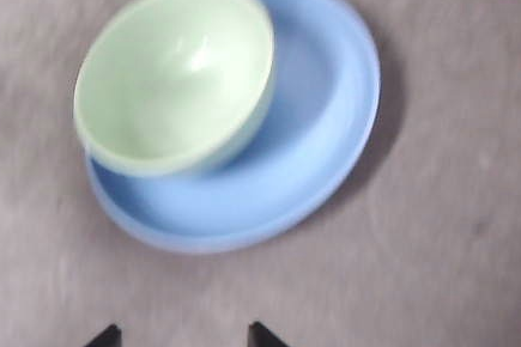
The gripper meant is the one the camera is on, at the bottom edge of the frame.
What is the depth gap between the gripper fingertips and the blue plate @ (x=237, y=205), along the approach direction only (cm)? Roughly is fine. 22 cm
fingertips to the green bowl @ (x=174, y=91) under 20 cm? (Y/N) N
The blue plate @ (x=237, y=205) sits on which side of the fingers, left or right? Right
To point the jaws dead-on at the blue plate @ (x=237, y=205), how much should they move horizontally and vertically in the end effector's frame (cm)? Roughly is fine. 4 cm to the right, 5 cm down
